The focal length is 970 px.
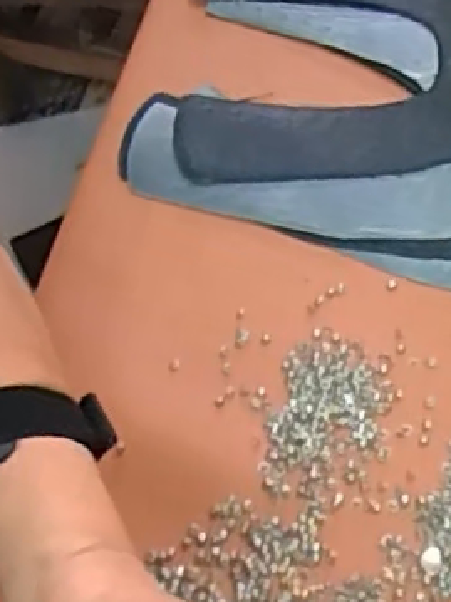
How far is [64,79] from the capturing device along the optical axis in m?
1.498

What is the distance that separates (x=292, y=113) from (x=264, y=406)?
0.666ft

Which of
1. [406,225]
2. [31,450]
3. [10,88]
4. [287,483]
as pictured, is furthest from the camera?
[10,88]

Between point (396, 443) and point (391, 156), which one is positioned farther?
point (391, 156)

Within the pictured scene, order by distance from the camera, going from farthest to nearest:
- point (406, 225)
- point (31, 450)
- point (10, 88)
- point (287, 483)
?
point (10, 88) > point (406, 225) > point (287, 483) > point (31, 450)

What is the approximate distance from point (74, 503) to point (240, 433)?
0.225 meters

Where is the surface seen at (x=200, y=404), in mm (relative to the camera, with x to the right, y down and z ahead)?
(-14, 57, 559)

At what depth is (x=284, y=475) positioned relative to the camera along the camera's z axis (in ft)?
1.758

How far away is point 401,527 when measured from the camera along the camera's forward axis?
1.720 feet

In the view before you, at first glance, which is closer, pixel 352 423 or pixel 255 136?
pixel 352 423

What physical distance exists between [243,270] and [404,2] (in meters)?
0.242

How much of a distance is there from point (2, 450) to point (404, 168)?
356 millimetres

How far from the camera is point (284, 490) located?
53.3cm

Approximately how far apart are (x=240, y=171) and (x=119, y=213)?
8.1cm

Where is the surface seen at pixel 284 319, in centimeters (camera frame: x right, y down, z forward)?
(3.5, 1.1, 57.7)

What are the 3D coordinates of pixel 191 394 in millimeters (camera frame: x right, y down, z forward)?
(-18, 52, 563)

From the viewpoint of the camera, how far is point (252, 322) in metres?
0.575

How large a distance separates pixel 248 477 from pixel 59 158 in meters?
1.022

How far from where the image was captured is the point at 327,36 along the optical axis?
66.1cm

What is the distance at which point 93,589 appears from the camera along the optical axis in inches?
11.99

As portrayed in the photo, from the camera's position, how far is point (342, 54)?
659mm

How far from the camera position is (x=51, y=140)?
1484 millimetres

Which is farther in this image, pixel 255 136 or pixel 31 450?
pixel 255 136
